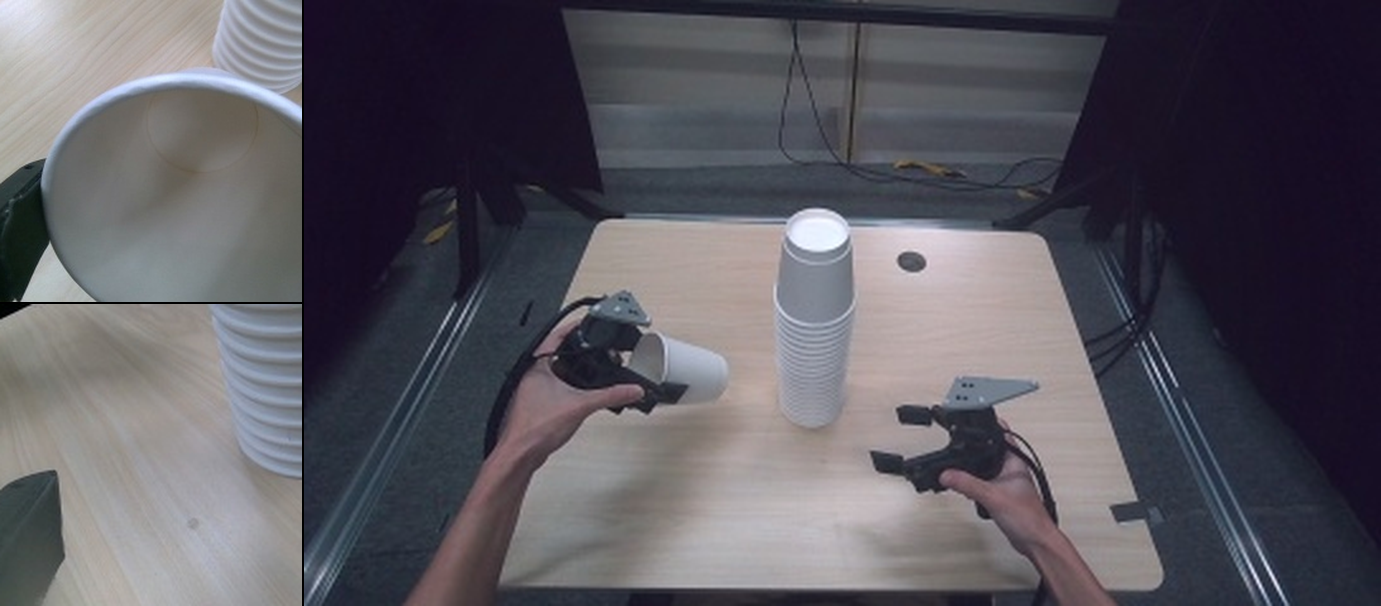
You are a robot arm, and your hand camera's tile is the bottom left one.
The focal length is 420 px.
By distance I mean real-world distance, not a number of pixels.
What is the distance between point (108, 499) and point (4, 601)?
0.169m

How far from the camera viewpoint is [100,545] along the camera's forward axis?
218 millimetres

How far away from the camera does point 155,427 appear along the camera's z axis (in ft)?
0.899

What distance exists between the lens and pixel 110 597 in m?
0.194

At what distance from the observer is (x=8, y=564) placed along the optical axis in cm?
7.2

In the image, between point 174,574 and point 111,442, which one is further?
point 111,442

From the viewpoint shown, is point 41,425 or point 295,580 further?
point 41,425

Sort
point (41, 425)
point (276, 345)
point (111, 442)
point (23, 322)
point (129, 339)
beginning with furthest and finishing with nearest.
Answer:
point (23, 322) → point (129, 339) → point (41, 425) → point (111, 442) → point (276, 345)

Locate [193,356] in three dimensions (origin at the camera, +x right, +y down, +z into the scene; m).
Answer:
(0.034, -0.076, 0.322)

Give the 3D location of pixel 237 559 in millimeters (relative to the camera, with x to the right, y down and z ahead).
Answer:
(40, 48, 188)

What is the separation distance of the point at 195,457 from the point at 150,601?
9.0 centimetres

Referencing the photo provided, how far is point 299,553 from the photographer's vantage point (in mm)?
180

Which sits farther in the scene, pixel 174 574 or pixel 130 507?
pixel 130 507

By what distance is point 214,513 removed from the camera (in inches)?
8.26

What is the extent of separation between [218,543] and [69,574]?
77 millimetres

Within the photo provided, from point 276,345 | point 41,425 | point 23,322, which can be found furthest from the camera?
point 23,322

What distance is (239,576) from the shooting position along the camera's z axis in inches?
7.13

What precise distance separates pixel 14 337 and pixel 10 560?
1.394 feet

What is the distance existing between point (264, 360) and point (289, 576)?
92 millimetres

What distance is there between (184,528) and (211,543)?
1.8 cm

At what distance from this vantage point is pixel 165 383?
12.14 inches

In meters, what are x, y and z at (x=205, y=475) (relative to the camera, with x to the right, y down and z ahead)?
(0.031, 0.011, 0.231)

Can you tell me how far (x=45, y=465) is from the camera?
0.923 ft
